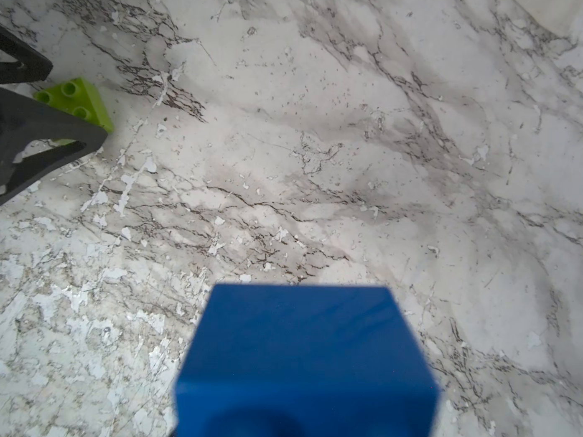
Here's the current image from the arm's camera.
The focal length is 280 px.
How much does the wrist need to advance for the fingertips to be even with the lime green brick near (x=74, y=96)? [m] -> 0.121 m forward.
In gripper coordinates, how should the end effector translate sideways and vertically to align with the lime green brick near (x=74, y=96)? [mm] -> It's 137 mm to the left and 58 mm up in the gripper's frame.
